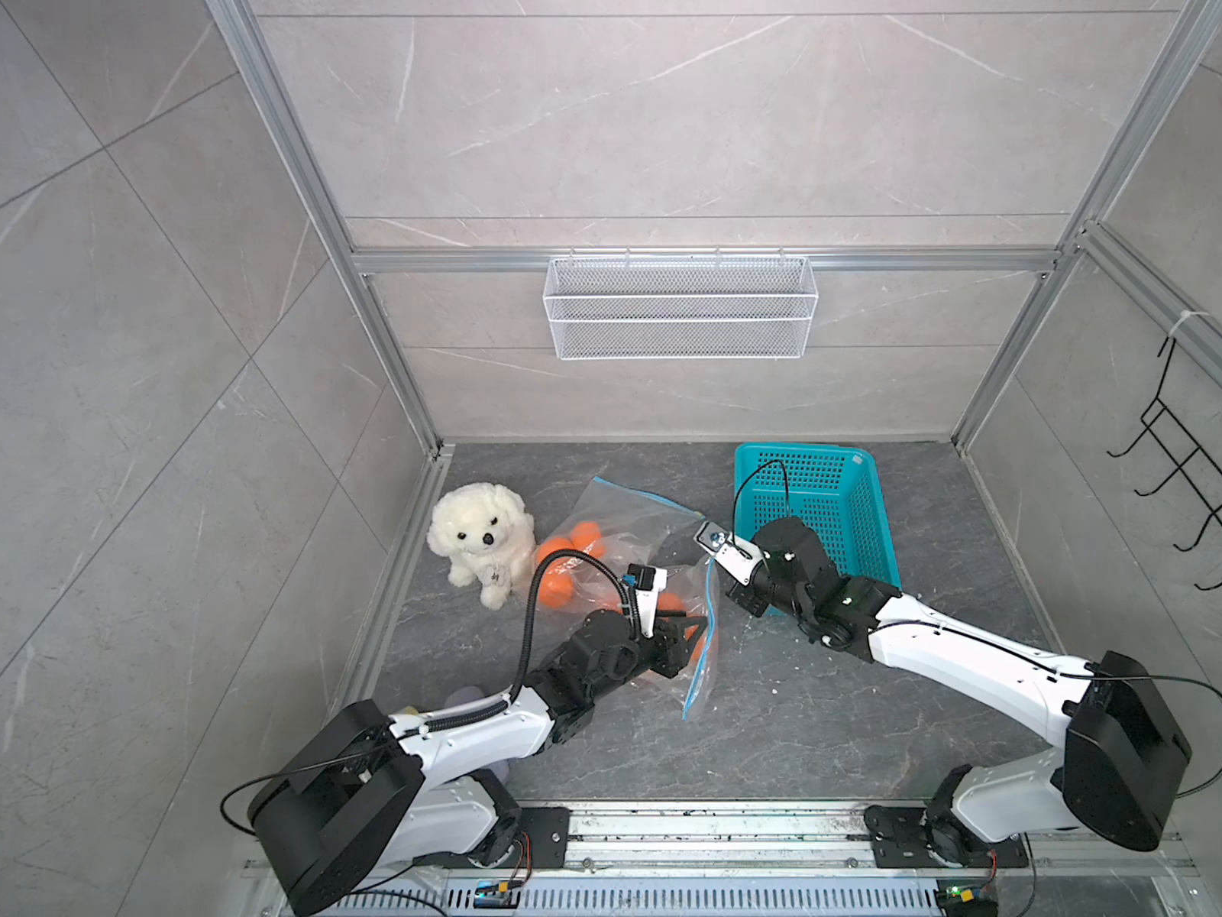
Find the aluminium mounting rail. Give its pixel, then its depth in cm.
(799, 840), 76.2 cm
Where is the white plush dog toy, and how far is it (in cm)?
(486, 531), 86.1 cm
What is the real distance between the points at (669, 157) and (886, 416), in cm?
70.1
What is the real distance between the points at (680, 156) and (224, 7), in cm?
58.4
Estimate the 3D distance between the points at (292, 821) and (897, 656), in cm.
53.9
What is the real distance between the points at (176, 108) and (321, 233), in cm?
25.2
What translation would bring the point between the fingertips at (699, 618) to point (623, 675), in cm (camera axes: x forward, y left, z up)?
-11.6, 10.2, -4.5
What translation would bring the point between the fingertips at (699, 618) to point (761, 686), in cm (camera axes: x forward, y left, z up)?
7.5, -10.3, -12.6
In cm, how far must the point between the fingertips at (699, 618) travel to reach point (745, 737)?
19.9
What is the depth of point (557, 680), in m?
0.662
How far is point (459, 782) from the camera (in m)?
0.633
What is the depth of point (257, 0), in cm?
69.4
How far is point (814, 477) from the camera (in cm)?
111.1
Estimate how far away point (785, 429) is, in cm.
124.7
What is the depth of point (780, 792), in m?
0.793
